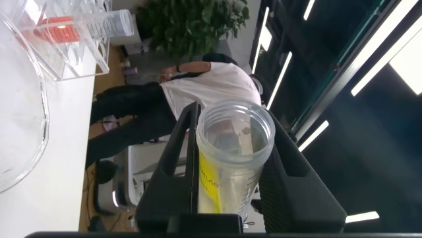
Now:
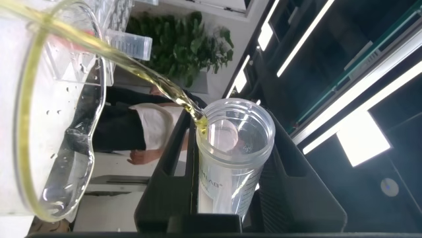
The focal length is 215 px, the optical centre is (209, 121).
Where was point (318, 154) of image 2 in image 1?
[370, 91]
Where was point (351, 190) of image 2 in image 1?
[420, 122]
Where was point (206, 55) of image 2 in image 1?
[220, 22]
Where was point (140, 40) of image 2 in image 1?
[116, 15]
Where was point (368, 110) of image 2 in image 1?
out of view
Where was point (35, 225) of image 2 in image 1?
[115, 215]
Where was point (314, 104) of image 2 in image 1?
[354, 37]
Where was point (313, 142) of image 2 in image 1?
[361, 80]
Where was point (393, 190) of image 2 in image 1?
out of view
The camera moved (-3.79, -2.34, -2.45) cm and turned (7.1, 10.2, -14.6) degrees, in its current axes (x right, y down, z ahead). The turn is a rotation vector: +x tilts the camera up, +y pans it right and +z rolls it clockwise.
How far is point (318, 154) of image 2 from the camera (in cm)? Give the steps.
In image 1: (370, 91)
Lens distortion: small
Corrected for the turn = (370, 91) rotated by (-7.1, -10.2, 14.6) degrees = (316, 152)
Disparity in x = 316 - 318 = -2 px, too small to triangulate
Estimated depth ~ 394.7 cm
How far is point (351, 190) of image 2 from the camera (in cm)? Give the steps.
In image 1: (420, 122)
Lens distortion: small
Corrected for the turn = (420, 122) rotated by (-7.1, -10.2, 14.6) degrees = (350, 189)
Disparity in x = 350 - 351 = -1 px, too small to triangulate
Estimated depth ~ 326.3 cm
